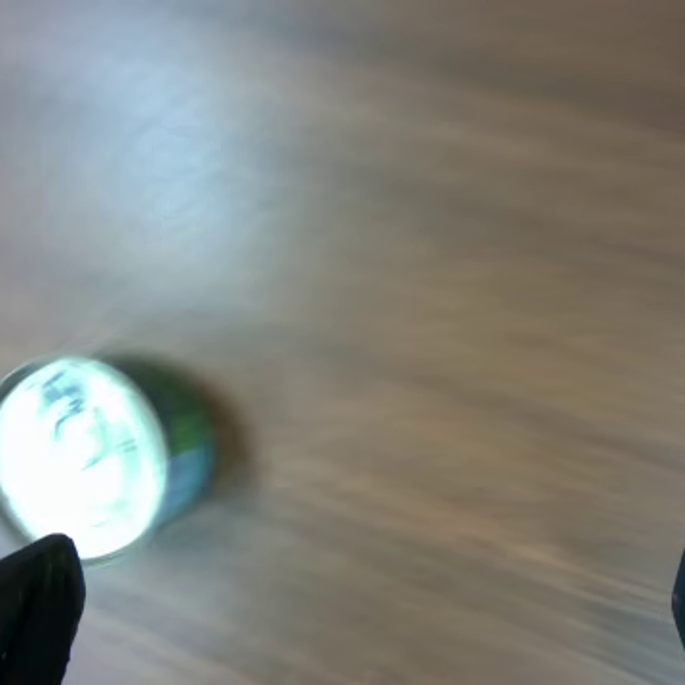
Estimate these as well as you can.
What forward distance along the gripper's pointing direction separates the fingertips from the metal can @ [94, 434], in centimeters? 10.5 cm
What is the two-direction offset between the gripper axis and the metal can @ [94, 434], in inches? Left 3.8 in, down 1.8 in
